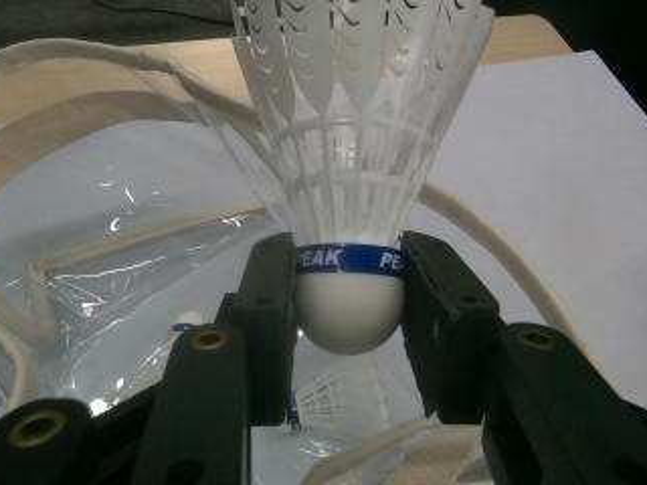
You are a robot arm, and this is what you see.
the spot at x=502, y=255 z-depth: 0.17 m
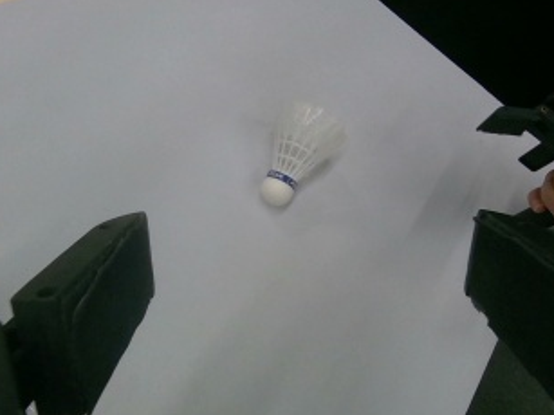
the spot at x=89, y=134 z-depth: 0.30 m
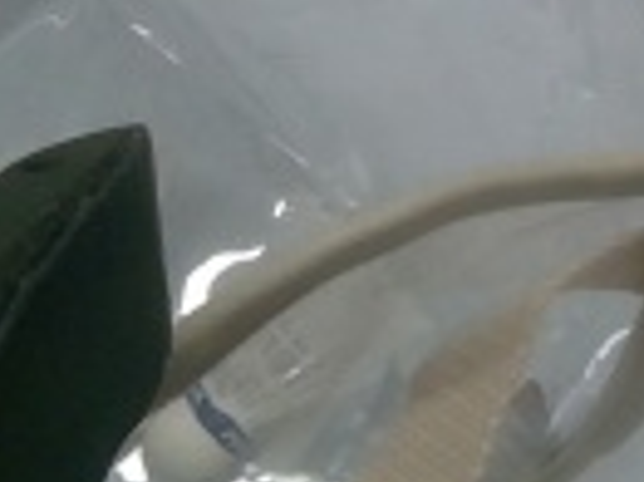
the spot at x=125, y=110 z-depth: 0.35 m
